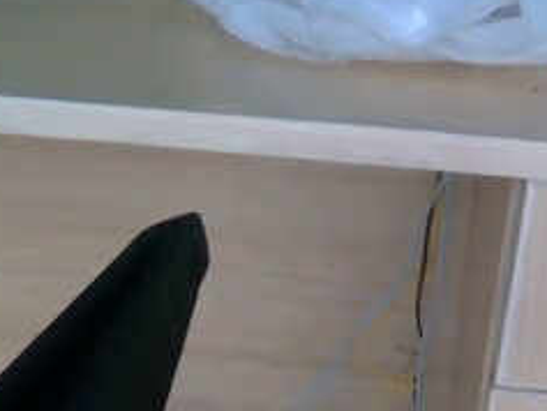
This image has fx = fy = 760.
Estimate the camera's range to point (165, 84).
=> 354 millimetres.
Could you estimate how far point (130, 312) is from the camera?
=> 105 millimetres.
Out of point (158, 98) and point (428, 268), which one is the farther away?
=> Point (428, 268).
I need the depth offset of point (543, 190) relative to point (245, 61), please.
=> -62 millimetres.
